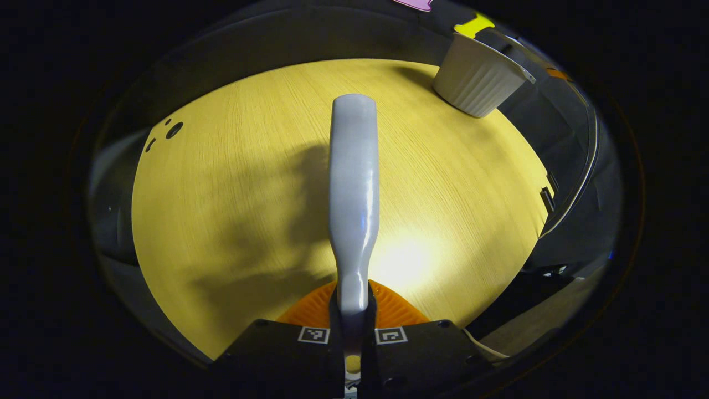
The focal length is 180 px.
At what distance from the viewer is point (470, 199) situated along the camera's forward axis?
8.47 inches

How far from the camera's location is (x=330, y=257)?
0.171 meters

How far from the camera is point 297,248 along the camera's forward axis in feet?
0.555

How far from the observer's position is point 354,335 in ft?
0.253

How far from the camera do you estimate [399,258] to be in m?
0.179

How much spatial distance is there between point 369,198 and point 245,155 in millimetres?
185

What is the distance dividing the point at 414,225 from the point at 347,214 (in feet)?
0.396

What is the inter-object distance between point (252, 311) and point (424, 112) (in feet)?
1.391

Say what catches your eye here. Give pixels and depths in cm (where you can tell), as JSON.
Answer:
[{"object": "white ribbed garbage bin", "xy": [475, 77]}, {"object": "pale grey broom", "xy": [354, 188], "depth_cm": 10.2}, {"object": "counter", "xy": [232, 183], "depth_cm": 17.8}]

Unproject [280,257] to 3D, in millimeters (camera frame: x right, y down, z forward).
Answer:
(-75, 64, 163)

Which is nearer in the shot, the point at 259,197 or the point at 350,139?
the point at 350,139

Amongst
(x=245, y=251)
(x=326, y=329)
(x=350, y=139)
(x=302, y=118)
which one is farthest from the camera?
(x=302, y=118)

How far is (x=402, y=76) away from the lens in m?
0.309

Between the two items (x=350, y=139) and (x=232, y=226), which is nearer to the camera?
(x=350, y=139)

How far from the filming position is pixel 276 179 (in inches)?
7.40

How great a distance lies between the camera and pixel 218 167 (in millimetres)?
180

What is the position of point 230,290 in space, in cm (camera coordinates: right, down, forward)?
(-14.0, 11.3, 14.0)

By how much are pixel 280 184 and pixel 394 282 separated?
176mm
